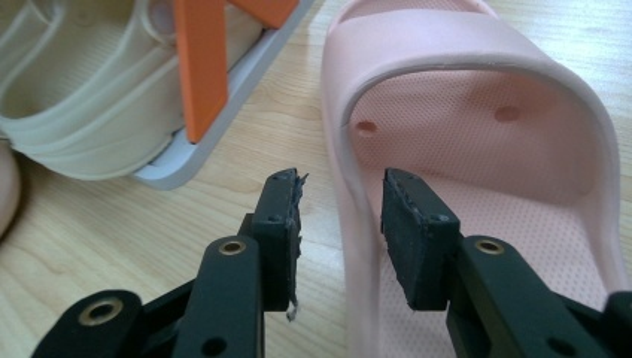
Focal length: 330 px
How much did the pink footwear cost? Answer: Can't tell from the photo.
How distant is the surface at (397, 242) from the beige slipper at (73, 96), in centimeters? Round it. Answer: roughly 17 cm
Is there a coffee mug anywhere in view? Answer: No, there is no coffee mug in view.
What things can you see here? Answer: Pink slipper, cream shoes, grey and orange rack, black gripper, wooden surface.
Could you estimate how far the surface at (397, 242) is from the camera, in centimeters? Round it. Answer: roughly 9 cm
